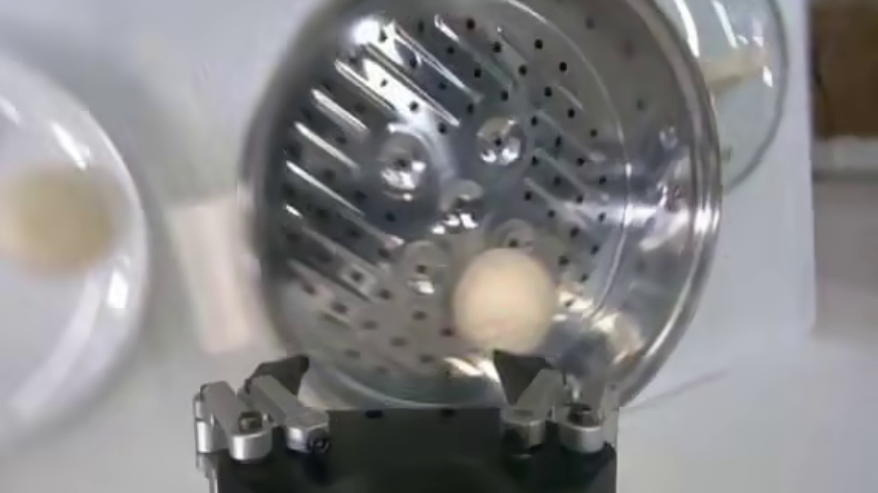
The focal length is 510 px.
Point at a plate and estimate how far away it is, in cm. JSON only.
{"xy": [13, 336], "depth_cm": 40.2}
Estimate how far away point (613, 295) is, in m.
0.377
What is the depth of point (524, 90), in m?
0.360
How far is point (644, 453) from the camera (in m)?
0.618
